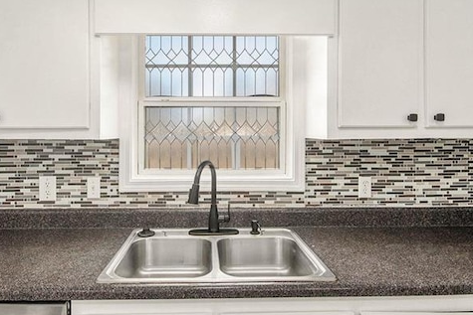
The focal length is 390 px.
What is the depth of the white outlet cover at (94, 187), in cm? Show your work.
Edges: (93, 176), (93, 199)
Real span ≈ 11.4 cm
Span in the image = 199 - 176 = 23 px
Depth = focal length × real span / span in the image = 390 × 11.4 / 23 = 193.3 cm
